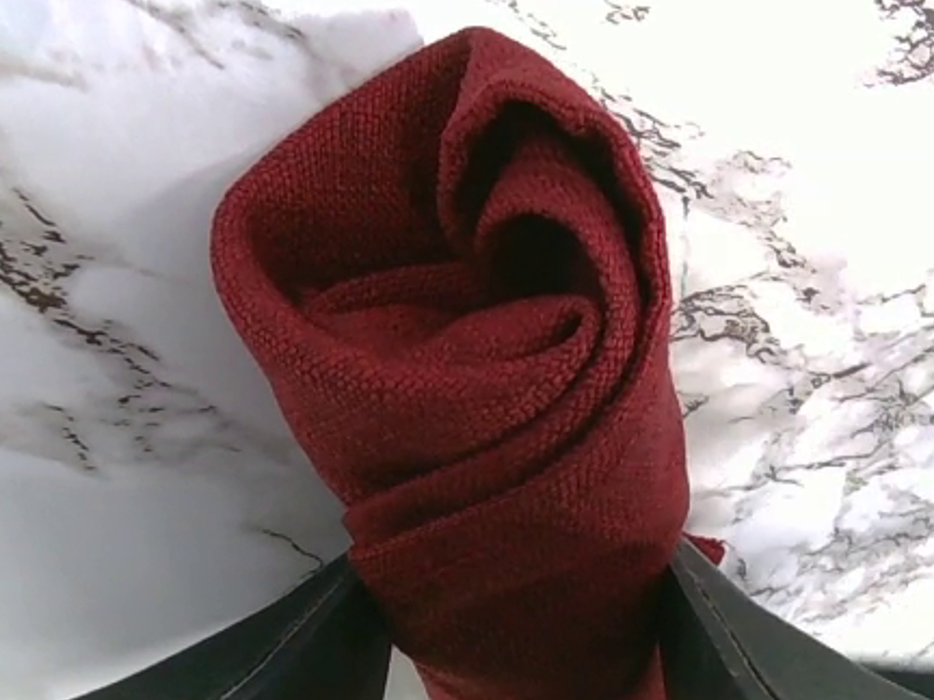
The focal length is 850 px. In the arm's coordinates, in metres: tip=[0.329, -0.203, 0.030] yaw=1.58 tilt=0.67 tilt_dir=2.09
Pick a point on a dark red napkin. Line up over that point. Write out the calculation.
Dark red napkin: pixel (439, 262)
Where the gripper would land: (522, 557)
Gap right in the picture ~ -0.008 m
Gap up in the picture ~ 0.055 m
Picture right, in the arm's axes = (cos(yaw), sin(yaw)) = (cos(1.58), sin(1.58)) = (-0.009, 1.000)
Picture up, in the arm's axes = (-sin(yaw), cos(yaw)) = (-1.000, -0.009)
Move = gap right * picture right + gap up * picture up = -0.008 * (-0.009, 1.000) + 0.055 * (-1.000, -0.009) = (-0.055, -0.008) m
Target = tip + move = (0.329, -0.203) + (-0.055, -0.008) = (0.274, -0.211) m
Length of the move = sqrt((-0.055)**2 + (-0.008)**2) = 0.056 m
Already lined up (within 0.02 m)? 0.056 >= 0.02, so no
